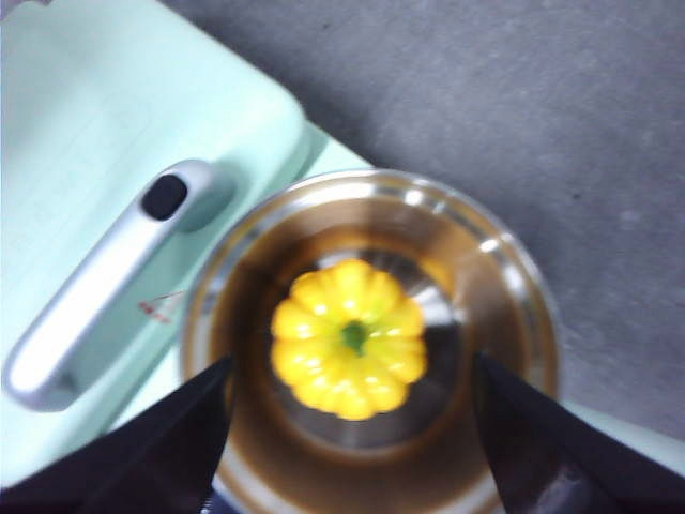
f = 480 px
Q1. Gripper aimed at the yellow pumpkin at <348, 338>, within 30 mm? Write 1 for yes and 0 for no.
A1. 0

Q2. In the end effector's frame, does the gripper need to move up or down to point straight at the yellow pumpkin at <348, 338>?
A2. down

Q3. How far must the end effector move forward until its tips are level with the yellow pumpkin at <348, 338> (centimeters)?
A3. around 9.5 cm

